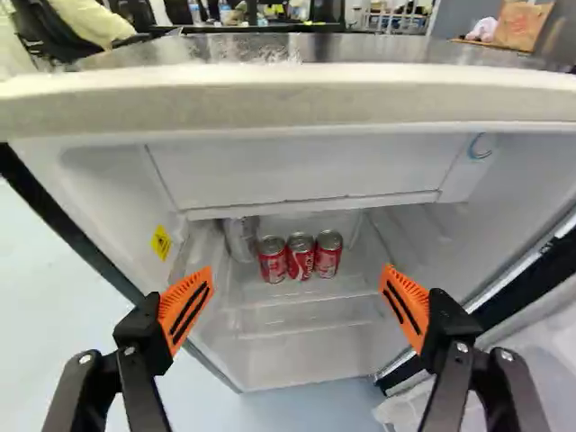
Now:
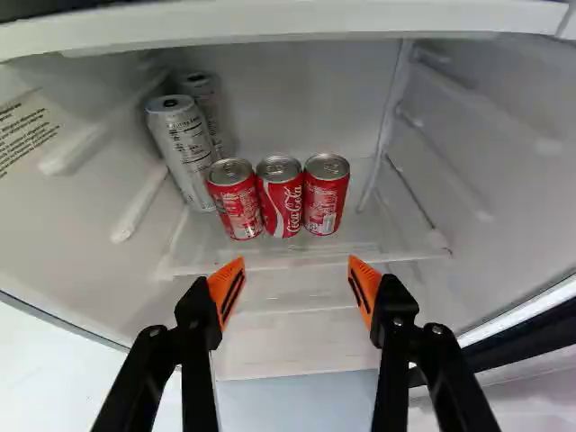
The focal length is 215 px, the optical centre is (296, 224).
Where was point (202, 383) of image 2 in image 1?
on the gripper
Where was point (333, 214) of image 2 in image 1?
[333, 267]
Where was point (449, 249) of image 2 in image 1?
hidden
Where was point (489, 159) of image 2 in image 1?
[422, 239]
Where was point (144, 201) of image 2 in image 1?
[217, 264]
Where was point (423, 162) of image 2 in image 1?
[390, 228]
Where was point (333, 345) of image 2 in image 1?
[333, 358]
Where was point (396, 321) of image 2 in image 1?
on the gripper
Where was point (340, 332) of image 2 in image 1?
[339, 347]
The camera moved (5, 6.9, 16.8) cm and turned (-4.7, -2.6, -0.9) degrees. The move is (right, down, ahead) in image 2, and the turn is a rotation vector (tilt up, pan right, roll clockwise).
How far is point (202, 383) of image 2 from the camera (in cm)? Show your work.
Match in image 1: it moves with the camera, so can't triangulate
Depth ≈ 9.0 cm
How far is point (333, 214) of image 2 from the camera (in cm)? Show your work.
Match in image 1: (333, 267)
Lens distortion: small
Without the rotation = (333, 267) rotated by (4.7, 2.6, 0.9) degrees = (342, 250)
Parallax in y = 250 - 214 = 36 px
Pixels from centre = 250 - 224 = 26 px
Depth = (focal length × move down - pixels from centre × move ahead) / parallax = (215 × 6.9 - 26 × 16.8) / 36 = (1483.5 - 436.8) / 36 = 1046.7 / 36 = 29.1 cm
